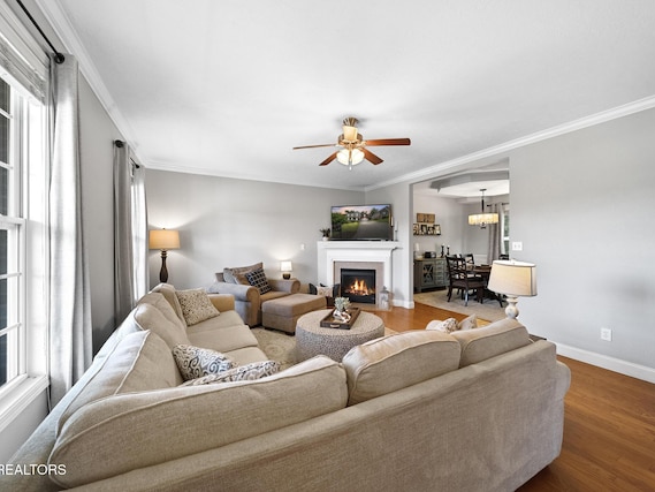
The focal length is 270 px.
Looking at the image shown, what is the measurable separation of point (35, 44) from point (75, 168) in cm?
58

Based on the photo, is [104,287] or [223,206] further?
[223,206]

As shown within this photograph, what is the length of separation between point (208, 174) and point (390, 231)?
138 inches

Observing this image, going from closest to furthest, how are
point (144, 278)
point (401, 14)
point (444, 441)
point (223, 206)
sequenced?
point (444, 441)
point (401, 14)
point (144, 278)
point (223, 206)

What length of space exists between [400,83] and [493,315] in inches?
164

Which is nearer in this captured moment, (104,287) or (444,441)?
(444,441)

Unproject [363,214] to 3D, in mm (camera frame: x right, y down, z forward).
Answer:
(734, -641, 5566)

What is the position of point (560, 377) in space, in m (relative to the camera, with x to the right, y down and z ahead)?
(1.27, 0.71, 1.47)

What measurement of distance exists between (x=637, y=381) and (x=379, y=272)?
3.52 m

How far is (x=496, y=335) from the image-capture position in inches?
53.1

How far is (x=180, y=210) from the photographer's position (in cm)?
453

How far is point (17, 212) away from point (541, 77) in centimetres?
352

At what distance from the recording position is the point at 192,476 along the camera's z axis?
0.62 metres

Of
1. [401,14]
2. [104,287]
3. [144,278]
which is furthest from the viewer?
[144,278]

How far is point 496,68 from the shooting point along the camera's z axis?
78.0 inches

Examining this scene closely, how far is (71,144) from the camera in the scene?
59.5 inches

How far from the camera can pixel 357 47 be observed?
1.76 metres

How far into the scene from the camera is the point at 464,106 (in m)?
2.55

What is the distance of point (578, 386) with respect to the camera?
2404 millimetres

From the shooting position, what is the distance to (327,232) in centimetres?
572

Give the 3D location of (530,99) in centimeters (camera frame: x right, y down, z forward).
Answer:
(183, -132, 243)

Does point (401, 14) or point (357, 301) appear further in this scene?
point (357, 301)

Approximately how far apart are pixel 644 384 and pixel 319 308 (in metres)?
3.38
